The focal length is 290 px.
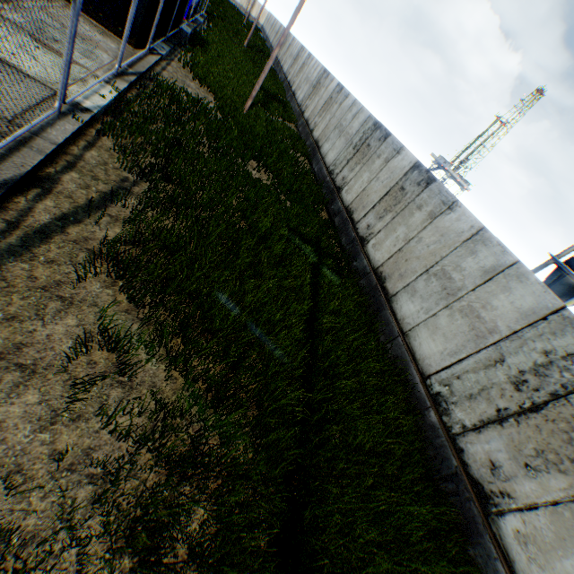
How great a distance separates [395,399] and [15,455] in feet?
18.9

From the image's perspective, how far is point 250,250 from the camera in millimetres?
6523

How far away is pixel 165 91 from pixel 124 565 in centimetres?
1131

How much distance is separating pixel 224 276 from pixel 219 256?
2.96ft

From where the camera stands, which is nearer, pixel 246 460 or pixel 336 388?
pixel 246 460

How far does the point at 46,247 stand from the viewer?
13.5ft

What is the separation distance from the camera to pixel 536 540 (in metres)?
4.31

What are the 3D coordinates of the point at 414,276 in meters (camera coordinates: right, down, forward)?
(3.45, -0.28, 7.74)

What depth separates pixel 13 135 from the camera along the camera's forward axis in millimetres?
4508

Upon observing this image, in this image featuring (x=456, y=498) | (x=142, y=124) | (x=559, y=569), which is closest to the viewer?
(x=559, y=569)

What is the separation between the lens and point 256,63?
27141mm

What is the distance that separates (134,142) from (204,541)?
24.7ft

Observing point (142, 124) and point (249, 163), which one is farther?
point (249, 163)

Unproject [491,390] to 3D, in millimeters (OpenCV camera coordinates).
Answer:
(3866, 1963, 5438)

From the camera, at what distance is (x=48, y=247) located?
13.5 ft

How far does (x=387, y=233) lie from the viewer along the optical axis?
914 cm

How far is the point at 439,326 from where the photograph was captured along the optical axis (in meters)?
6.71

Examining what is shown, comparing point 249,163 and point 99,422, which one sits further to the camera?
point 249,163

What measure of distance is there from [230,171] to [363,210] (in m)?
4.96

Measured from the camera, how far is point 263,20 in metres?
63.7

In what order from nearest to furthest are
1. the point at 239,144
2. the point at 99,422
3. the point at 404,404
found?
the point at 99,422
the point at 404,404
the point at 239,144

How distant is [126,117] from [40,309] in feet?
19.2

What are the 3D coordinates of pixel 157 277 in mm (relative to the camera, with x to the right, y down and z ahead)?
(-2064, -150, 4570)
